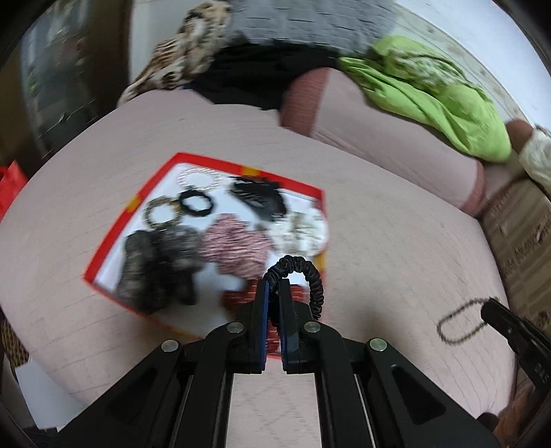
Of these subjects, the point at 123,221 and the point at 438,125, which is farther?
the point at 438,125

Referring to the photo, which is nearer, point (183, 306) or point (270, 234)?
point (183, 306)

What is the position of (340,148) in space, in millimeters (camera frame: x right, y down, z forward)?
(195, -245, 572)

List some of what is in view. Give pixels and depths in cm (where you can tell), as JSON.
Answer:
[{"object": "bed", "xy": [395, 241], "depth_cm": 35.9}, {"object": "black scrunchie", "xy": [303, 272]}]

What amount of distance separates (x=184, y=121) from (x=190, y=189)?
273 millimetres

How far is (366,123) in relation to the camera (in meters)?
0.51

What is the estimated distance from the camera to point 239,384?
0.560 ft

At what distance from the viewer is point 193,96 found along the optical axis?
54.0cm

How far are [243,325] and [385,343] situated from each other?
58 mm

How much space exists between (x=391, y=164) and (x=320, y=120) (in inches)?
10.07

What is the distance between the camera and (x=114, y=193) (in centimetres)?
27.9

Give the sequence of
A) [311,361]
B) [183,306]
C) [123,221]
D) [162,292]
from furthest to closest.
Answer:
[123,221] > [183,306] > [162,292] > [311,361]

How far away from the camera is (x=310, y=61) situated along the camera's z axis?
48.6 cm

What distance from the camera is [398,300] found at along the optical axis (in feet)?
0.92

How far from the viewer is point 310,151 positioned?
49.1 cm

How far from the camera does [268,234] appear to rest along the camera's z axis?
10.28 inches

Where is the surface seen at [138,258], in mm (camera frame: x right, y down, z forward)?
(-134, 27, 178)

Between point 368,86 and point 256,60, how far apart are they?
352 millimetres
